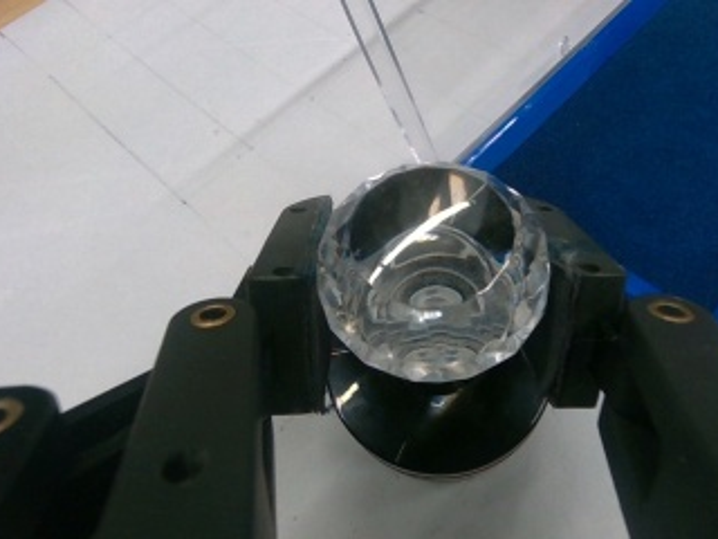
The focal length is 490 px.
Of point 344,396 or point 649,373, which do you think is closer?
point 649,373

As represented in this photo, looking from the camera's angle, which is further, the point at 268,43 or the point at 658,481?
the point at 268,43

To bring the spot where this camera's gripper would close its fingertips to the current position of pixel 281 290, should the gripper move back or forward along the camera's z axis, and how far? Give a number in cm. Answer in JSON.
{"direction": "back", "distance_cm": 2.6}

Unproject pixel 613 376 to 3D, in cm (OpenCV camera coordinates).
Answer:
(4.2, 1.8, 7.8)

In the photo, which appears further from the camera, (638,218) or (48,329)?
(48,329)

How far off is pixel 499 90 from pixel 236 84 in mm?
101

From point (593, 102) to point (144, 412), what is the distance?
0.14 metres

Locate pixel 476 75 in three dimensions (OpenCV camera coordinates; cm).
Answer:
(4.3, -7.1, 17.6)

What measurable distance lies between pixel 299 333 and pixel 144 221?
110 millimetres

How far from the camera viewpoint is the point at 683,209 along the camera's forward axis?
122 millimetres

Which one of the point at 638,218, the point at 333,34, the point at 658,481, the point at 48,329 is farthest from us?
the point at 333,34

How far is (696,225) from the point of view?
12.0 centimetres

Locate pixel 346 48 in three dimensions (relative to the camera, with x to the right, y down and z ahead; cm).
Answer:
(-0.5, -8.8, 19.4)

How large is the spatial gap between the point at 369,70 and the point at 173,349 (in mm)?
148

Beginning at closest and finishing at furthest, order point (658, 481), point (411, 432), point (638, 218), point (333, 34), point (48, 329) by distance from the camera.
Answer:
point (658, 481), point (411, 432), point (638, 218), point (48, 329), point (333, 34)

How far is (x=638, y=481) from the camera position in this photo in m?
0.07

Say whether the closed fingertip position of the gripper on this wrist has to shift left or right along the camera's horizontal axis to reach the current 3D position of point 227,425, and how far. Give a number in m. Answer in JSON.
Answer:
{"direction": "left", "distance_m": 0.028}

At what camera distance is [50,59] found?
221mm

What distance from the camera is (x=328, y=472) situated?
0.405ft

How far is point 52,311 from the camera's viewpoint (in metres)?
0.16

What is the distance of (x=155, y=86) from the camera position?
0.20 metres

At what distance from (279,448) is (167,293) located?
62mm

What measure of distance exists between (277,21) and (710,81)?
0.537 ft

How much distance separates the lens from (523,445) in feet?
0.39

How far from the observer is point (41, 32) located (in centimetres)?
23.1

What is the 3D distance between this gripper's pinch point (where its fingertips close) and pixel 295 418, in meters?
0.06

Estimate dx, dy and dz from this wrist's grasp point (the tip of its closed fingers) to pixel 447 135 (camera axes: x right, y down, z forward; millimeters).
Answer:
(18, -41, 58)
